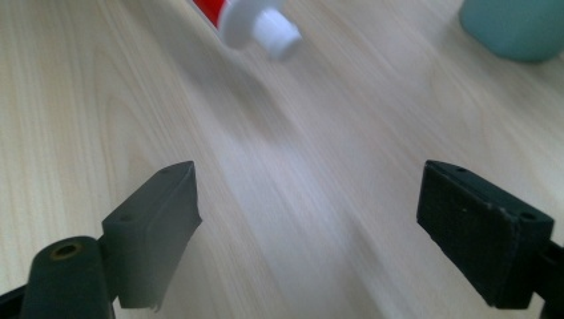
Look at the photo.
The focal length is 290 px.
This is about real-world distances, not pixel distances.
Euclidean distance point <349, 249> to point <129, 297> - 10cm
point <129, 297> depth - 6cm
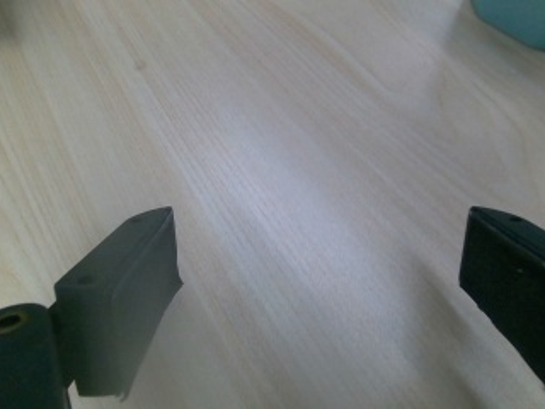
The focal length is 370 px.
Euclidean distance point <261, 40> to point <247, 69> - 2cm
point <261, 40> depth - 17cm
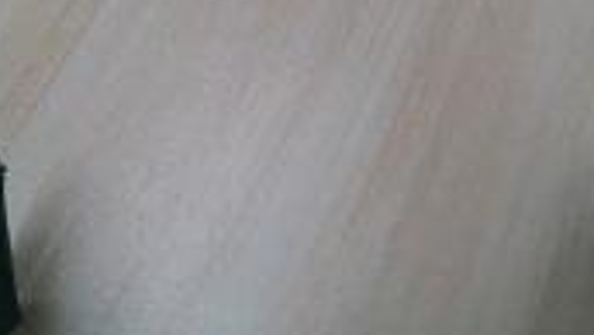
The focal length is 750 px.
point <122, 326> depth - 10cm
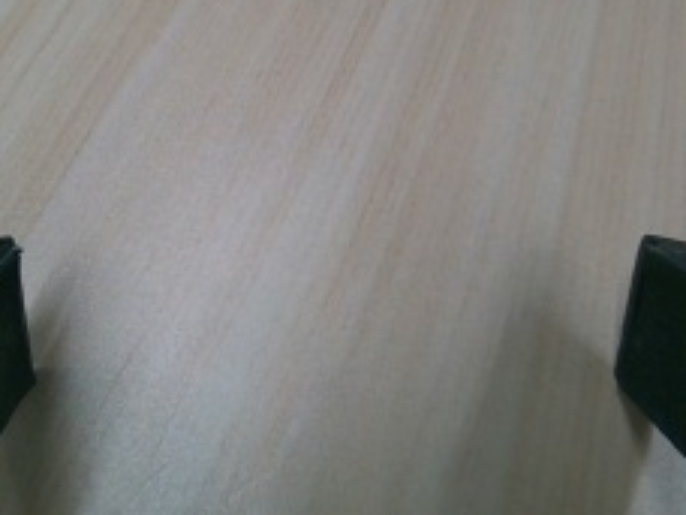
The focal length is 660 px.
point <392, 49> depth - 13cm
